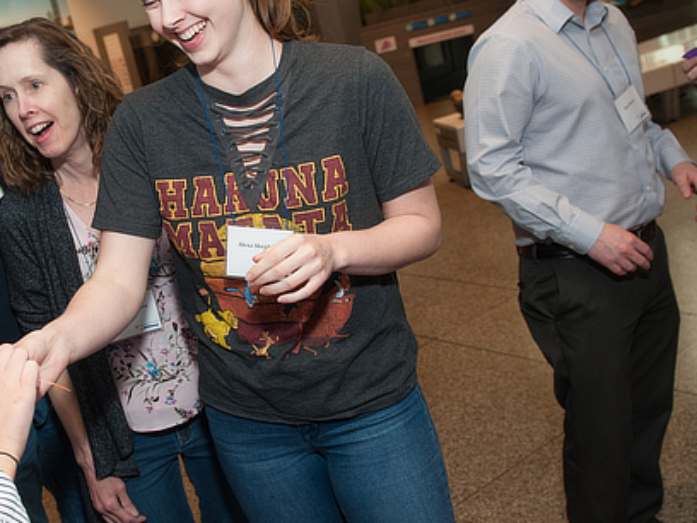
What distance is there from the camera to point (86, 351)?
4.37ft

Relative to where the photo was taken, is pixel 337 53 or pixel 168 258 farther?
pixel 168 258

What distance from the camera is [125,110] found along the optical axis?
1477 mm

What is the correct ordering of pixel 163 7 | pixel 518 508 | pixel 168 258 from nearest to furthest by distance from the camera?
pixel 163 7 < pixel 168 258 < pixel 518 508

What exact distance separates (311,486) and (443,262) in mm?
3946

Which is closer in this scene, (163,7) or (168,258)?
(163,7)

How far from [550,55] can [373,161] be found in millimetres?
851

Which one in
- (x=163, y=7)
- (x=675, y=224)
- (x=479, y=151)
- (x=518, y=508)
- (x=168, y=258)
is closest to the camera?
(x=163, y=7)

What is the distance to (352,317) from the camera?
1458mm

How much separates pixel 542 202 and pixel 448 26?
24.8 ft

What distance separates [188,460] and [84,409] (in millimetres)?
268

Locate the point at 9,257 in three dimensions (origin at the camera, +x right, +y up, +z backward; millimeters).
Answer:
(-720, 8, -1778)

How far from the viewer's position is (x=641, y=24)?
8729 mm

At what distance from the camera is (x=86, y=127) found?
1785 millimetres

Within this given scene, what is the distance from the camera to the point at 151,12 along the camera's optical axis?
1.38 metres

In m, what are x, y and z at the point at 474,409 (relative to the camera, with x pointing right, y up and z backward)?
(0.48, -0.57, -3.50)

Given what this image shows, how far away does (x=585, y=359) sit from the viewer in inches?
86.2

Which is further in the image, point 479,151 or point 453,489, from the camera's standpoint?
point 453,489

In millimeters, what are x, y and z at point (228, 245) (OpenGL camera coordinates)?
(-180, 24, -1283)

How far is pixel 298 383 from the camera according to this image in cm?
144

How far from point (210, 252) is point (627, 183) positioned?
118 cm

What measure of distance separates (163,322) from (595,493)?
1.17 metres

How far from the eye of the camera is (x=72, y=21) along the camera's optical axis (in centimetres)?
1209
